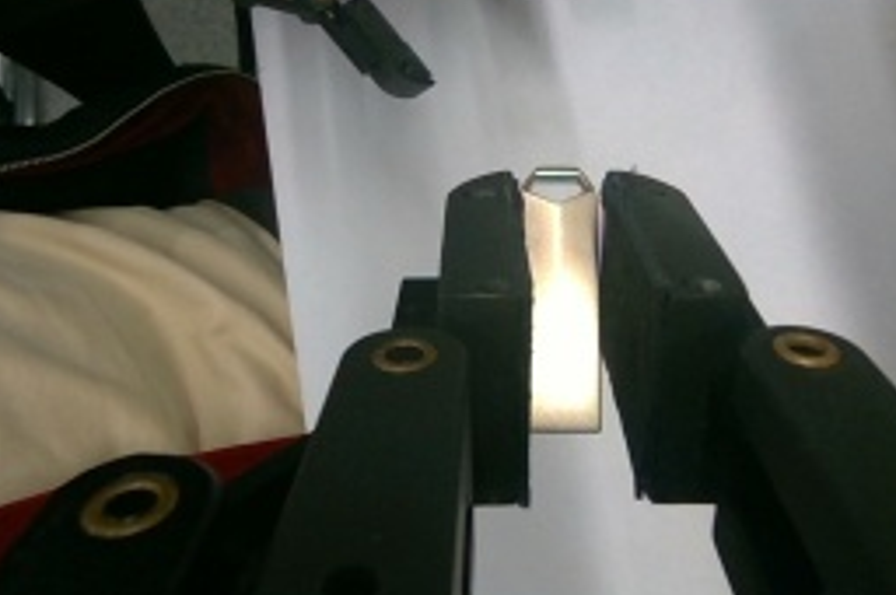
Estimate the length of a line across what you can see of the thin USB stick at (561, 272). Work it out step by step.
Real size ≈ 3.4 cm
Opposite edges: (559, 169), (565, 431)
Apparent size = √((565 - 559)² + (431 - 169)²) = 262 px
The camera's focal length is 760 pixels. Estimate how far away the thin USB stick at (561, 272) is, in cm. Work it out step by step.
Depth = focal length × real size / apparent size = 760 × 3.4 / 262 = 9.9 cm
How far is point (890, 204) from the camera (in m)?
0.282
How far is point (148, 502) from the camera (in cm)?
6.1
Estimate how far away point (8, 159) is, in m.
0.404
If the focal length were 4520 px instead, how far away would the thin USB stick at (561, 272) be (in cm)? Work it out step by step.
Depth = focal length × real size / apparent size = 4520 × 3.4 / 262 = 58.7 cm
